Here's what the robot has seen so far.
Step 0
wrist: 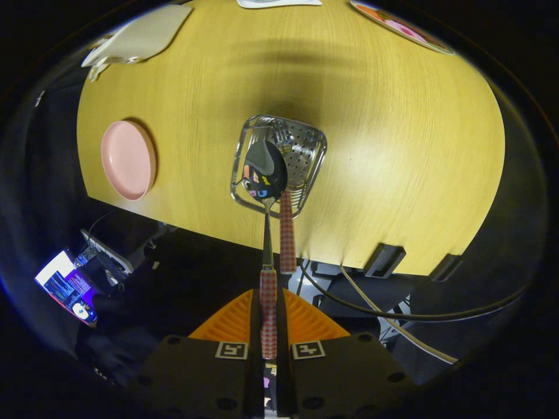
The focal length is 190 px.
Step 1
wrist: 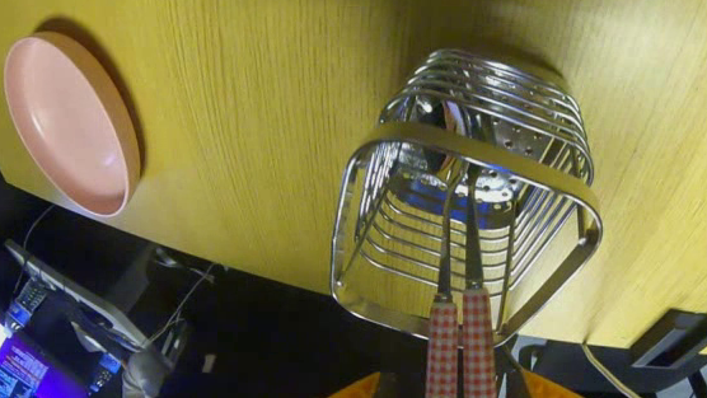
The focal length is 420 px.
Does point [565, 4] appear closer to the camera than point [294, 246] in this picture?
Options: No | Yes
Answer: Yes
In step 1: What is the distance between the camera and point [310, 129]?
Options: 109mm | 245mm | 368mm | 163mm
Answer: 245mm
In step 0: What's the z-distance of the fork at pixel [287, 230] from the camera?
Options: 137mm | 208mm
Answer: 137mm
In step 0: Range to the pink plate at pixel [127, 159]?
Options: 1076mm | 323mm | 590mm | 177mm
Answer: 323mm
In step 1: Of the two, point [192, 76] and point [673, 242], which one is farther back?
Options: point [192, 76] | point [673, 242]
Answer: point [192, 76]
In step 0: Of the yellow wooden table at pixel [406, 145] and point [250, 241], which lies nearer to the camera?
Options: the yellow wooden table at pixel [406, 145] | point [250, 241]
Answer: the yellow wooden table at pixel [406, 145]
